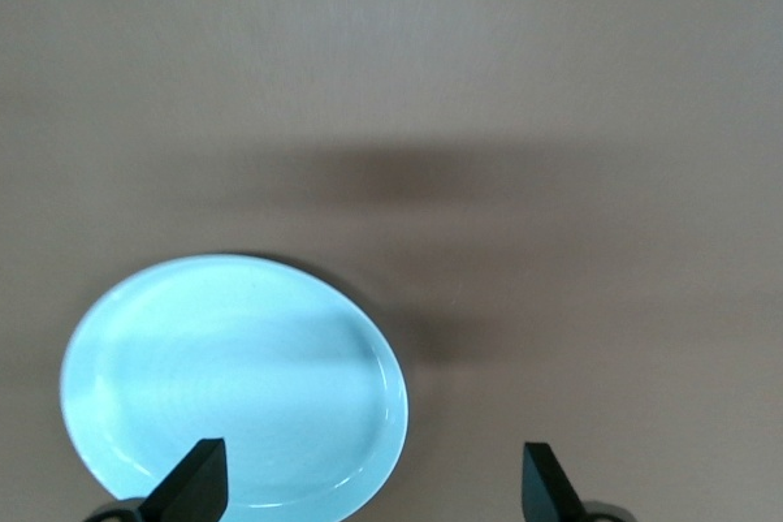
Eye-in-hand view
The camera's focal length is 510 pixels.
Is the pale blue plate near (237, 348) leftwards compared to the claw?
Options: No | Yes
=> Yes
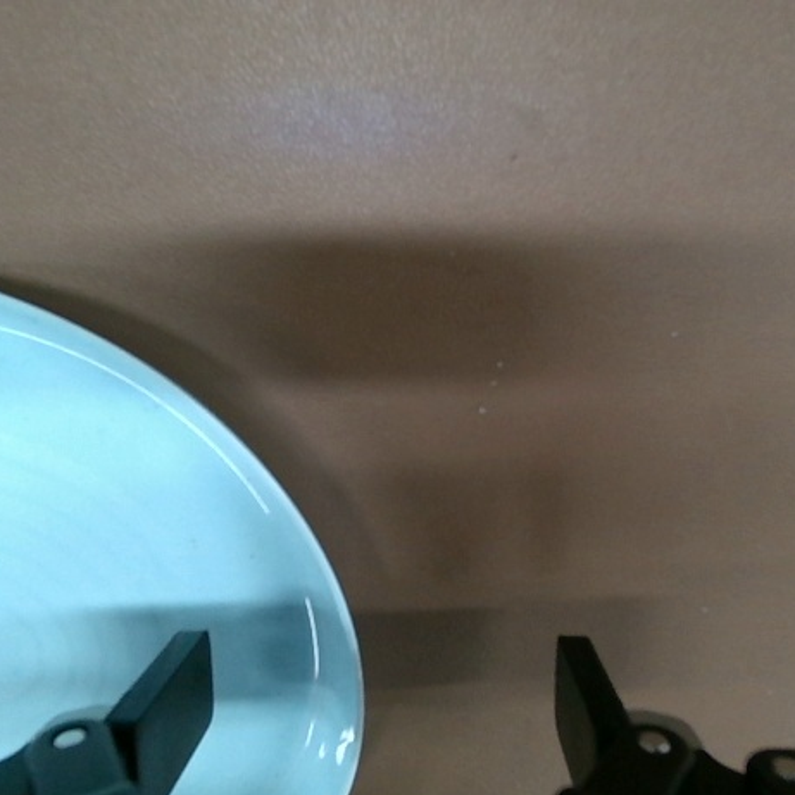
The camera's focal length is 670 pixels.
Is the pale blue plate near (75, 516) leftwards compared to the claw?
Options: Yes | No
=> Yes
